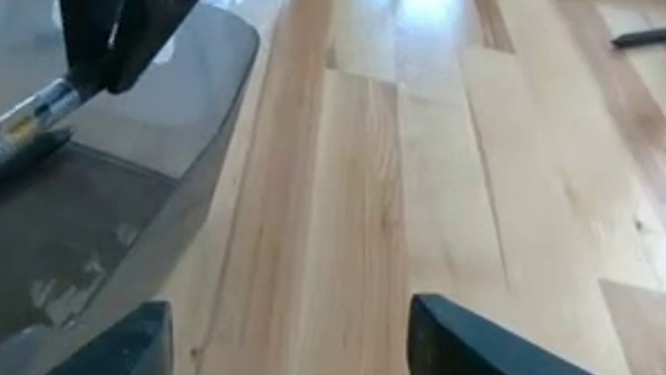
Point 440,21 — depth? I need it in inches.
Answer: approximately 21.8 in
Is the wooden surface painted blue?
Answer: No, the wooden surface is a light natural brown.
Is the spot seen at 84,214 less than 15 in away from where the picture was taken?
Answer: yes
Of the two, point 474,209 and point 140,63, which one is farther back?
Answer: point 474,209
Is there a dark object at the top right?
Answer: Yes, a dark, slim one
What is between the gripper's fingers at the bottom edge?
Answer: Nothing, they look empty
